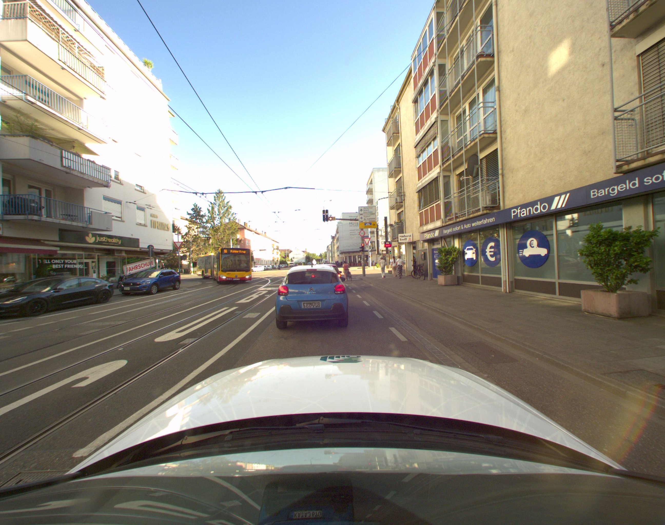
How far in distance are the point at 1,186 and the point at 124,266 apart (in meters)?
9.90

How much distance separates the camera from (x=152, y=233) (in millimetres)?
21790

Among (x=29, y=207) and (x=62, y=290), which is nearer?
(x=62, y=290)

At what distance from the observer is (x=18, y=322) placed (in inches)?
329

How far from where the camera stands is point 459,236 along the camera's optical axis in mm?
12072

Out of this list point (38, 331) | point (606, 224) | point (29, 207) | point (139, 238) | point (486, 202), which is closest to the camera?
point (606, 224)

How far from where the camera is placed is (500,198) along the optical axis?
8932mm

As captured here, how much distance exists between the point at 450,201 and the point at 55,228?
21.2 metres

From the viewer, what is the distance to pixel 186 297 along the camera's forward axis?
12859 millimetres

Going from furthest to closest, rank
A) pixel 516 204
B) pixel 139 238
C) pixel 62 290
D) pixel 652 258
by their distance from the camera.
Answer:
1. pixel 139 238
2. pixel 62 290
3. pixel 516 204
4. pixel 652 258

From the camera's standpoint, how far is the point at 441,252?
12.2 meters

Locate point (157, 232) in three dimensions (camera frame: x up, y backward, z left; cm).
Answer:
(254, -2251, 1623)

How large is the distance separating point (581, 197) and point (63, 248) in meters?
24.1

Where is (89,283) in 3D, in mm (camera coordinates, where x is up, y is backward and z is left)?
(-1072, -12246, 12202)

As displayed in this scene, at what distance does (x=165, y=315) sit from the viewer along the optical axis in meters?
8.11

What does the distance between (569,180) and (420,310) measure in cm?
518

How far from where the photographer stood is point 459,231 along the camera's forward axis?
1112cm

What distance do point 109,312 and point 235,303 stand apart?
447 cm

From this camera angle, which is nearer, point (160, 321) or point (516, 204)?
point (160, 321)

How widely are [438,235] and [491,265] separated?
3.66 m

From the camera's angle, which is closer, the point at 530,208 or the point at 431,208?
the point at 530,208

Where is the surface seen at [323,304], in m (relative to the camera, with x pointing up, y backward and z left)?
(-0.94, -5.45, 0.31)

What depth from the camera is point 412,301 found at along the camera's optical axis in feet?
29.6
